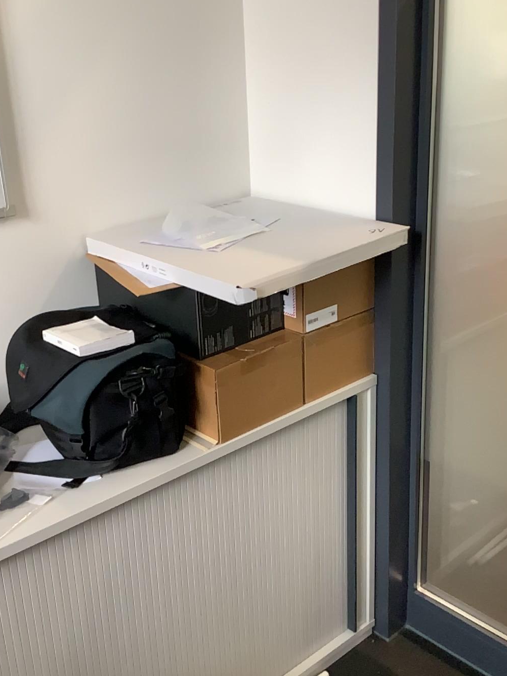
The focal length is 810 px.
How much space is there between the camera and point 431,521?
2.66m

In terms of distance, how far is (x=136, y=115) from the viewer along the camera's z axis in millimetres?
1867

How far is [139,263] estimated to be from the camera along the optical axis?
1667mm

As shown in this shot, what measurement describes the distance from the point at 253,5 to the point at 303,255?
0.73m

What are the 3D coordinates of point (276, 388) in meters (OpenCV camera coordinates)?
(0.05, 0.11, 1.78)

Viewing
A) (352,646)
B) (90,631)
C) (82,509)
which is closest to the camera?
(82,509)

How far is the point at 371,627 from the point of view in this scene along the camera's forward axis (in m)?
2.22

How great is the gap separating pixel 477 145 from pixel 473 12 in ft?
0.95

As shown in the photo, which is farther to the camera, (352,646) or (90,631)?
(352,646)

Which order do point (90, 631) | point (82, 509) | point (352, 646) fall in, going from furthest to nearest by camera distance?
point (352, 646)
point (90, 631)
point (82, 509)

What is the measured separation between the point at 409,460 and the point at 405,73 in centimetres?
96

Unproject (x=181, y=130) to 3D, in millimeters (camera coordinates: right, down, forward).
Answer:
(-177, -511, 1968)

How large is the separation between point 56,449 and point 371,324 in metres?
0.78

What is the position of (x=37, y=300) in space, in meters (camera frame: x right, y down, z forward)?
(-0.49, -0.08, 1.81)

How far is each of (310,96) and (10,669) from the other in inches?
54.3

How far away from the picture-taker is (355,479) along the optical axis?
2041 millimetres

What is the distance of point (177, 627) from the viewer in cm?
178

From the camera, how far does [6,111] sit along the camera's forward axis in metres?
1.64

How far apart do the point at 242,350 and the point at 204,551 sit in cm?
46

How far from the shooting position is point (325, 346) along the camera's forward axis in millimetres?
1840

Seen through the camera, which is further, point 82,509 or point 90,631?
point 90,631

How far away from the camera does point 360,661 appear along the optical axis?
2.15m
